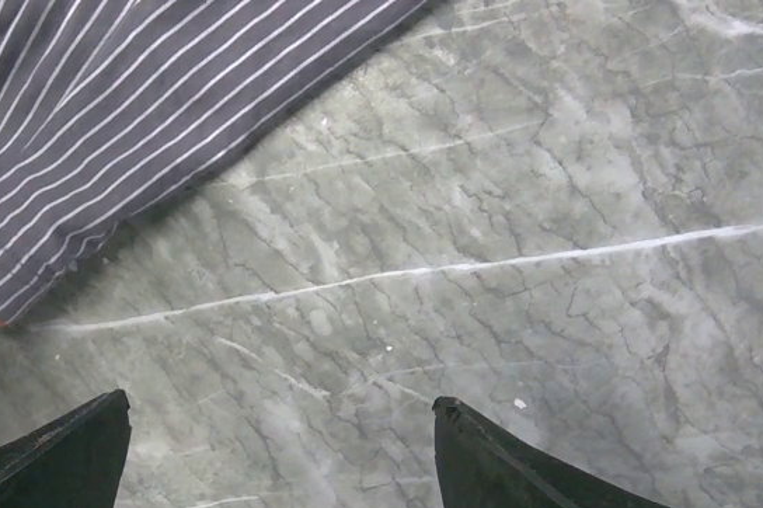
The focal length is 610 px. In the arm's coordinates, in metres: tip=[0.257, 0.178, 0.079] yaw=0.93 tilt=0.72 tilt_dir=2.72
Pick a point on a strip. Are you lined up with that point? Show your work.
Strip: pixel (115, 127)
Spot straight below the gripper: (323, 353)
Error right in the image ~ -0.065 m
Error up in the image ~ 0.077 m
Image right, in the arm's axes = (cos(yaw), sin(yaw)) = (cos(0.93), sin(0.93)) = (0.598, 0.802)
Image up, in the arm's axes = (-sin(yaw), cos(yaw)) = (-0.802, 0.598)
Move = error right * image right + error up * image up = -0.065 * (0.598, 0.802) + 0.077 * (-0.802, 0.598) = (-0.101, -0.006) m
New position = tip + move = (0.257, 0.178) + (-0.101, -0.006) = (0.156, 0.172) m
Length of the move = sqrt((-0.101)**2 + (-0.006)**2) = 0.101 m
Lined up (within 0.02 m)? 0.101 >= 0.02, so no
